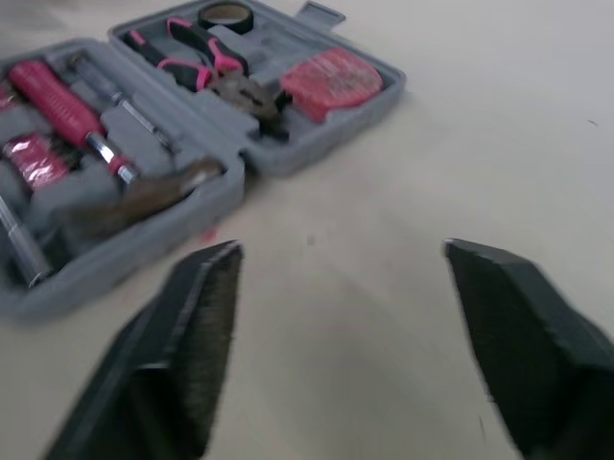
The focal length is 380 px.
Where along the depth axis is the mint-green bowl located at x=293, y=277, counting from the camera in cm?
Not in the image.
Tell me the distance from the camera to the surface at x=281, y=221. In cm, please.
18.6
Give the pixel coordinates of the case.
x=331, y=125
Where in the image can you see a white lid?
Not in the image.
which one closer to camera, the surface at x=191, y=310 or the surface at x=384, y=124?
surface at x=191, y=310
